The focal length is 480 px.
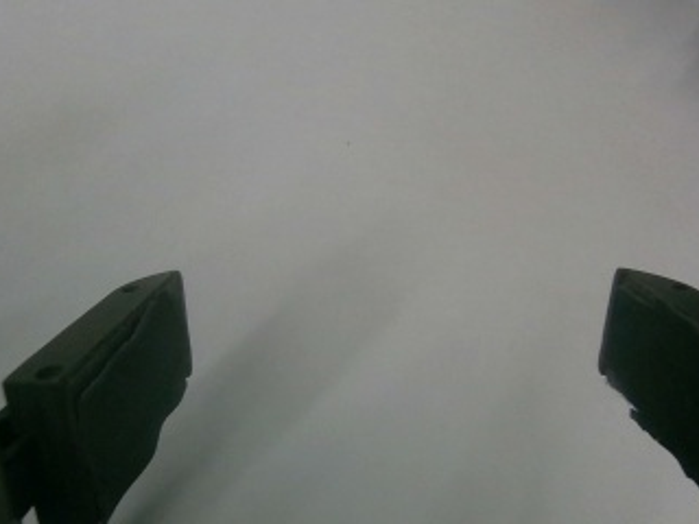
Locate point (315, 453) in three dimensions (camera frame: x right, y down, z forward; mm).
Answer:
(-10, 55, 135)

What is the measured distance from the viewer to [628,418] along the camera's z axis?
0.172 metres

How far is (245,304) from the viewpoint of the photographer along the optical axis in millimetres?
147

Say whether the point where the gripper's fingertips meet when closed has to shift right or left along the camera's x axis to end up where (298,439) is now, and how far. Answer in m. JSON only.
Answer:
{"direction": "left", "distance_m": 0.024}

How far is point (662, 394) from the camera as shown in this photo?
0.252ft

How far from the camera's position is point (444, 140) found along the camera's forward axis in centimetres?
20.4

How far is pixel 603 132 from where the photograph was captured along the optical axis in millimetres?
240

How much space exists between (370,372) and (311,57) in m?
0.134

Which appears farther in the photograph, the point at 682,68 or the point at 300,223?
the point at 682,68

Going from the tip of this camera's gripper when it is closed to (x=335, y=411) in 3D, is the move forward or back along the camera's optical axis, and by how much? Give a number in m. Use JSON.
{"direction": "forward", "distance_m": 0.028}

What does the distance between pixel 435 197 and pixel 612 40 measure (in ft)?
0.614

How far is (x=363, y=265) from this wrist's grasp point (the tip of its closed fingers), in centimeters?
5.3

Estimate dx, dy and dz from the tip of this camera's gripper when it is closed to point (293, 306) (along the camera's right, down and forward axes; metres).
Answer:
(-0.027, 0.007, 0.038)

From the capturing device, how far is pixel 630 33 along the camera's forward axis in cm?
29.1

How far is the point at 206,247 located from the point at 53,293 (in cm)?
4.4

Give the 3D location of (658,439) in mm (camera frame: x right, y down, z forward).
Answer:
(51, 30, 78)

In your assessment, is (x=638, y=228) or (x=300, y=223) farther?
(x=638, y=228)

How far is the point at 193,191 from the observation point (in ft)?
0.521

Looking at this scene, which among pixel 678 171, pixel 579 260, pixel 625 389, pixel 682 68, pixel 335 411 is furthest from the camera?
pixel 682 68

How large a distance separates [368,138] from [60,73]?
11.3 cm

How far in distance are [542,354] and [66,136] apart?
0.180 metres

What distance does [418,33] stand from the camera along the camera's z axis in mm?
229

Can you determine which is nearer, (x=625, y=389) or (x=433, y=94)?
(x=625, y=389)

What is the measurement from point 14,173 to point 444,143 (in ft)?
0.514

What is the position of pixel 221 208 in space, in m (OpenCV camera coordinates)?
(-0.043, -0.018, 0.159)

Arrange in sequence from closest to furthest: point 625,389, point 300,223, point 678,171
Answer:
1. point 625,389
2. point 300,223
3. point 678,171

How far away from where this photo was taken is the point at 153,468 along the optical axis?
0.122m
